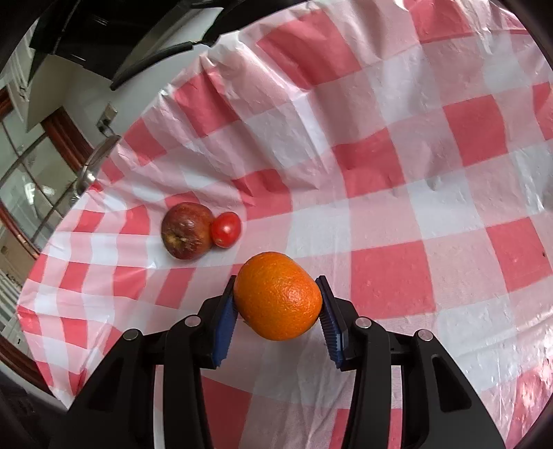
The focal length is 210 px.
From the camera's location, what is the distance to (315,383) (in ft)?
0.330

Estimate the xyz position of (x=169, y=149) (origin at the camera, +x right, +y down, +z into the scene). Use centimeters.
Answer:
(-11.6, -8.6, 19.7)

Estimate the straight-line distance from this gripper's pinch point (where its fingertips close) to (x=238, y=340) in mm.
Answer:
60

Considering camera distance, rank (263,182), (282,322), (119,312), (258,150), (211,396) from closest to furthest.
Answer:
1. (282,322)
2. (211,396)
3. (258,150)
4. (263,182)
5. (119,312)

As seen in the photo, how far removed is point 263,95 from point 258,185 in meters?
0.100

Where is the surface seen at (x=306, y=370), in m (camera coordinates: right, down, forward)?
(0.018, 0.087, 0.109)

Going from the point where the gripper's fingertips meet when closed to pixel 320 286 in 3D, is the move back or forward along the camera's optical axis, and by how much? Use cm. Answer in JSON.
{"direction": "back", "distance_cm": 2.2}

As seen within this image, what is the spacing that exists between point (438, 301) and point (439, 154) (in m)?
0.118

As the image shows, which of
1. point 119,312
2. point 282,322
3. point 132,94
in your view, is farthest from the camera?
point 132,94

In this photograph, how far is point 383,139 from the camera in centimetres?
15.3

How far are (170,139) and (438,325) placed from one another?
0.270 m

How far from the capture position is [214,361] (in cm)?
6.2

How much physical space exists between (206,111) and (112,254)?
264 mm

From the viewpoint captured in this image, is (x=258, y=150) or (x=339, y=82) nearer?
(x=339, y=82)

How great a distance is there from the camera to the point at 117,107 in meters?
0.741

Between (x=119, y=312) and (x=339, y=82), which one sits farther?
(x=119, y=312)

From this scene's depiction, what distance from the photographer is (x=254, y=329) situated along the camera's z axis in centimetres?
9.1

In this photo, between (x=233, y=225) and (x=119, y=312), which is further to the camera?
(x=119, y=312)

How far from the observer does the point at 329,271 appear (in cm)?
15.2

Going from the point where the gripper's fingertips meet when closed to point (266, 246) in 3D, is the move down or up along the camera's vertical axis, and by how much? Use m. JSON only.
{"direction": "up", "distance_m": 0.021}

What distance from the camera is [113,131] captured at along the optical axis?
860 mm

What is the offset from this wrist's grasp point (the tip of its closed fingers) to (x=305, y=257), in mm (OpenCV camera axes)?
(22, -13, 42)

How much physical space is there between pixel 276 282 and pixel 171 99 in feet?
0.587

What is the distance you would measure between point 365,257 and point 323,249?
0.036 meters

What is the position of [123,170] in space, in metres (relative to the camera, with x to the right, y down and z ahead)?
(-0.221, -0.084, 0.238)

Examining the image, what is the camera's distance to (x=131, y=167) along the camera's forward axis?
0.229 m

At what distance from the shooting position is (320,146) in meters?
0.171
